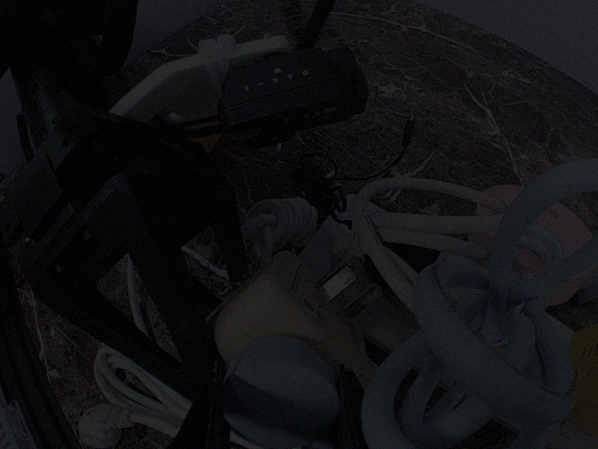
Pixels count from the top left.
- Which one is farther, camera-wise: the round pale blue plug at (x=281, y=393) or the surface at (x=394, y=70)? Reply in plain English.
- Checking the round pale blue plug at (x=281, y=393) against the surface at (x=394, y=70), the farther from the camera turns out to be the surface at (x=394, y=70).
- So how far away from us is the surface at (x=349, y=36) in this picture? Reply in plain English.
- The camera is separated from the surface at (x=349, y=36) by 376 mm.
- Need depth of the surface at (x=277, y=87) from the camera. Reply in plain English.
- The distance between the camera and the surface at (x=277, y=87) comes out to 103 mm.
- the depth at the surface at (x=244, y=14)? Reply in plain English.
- The distance from the camera to the surface at (x=244, y=14) is 458 mm.
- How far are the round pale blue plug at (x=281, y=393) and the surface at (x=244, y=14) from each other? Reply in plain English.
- From the round pale blue plug at (x=281, y=393) to the surface at (x=244, y=14) it is 557 mm.
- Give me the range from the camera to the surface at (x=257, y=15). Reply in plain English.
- The surface at (x=257, y=15) sits 446 mm from the camera.
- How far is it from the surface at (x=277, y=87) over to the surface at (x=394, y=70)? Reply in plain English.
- The distance separating the surface at (x=277, y=87) and the surface at (x=394, y=70) is roughly 292 mm.
